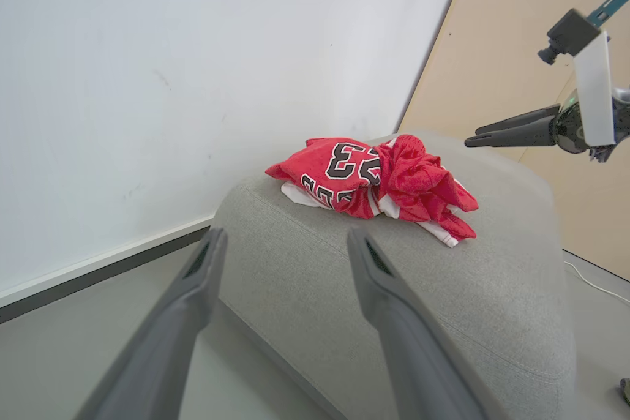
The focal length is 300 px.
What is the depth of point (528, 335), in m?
0.333
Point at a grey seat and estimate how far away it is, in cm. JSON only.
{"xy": [488, 283], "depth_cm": 37.9}
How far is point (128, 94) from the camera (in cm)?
51.0
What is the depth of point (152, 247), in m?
0.708
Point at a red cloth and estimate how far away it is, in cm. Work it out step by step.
Location: (349, 172)
Edge pixels: (291, 155), (471, 195)
Apparent size = √((471 − 291)² + (195 − 155)²) = 184 px
True size ≈ 25.9 cm
Depth = focal length × true size / apparent size = 300 × 25.9 / 184 = 42.2 cm
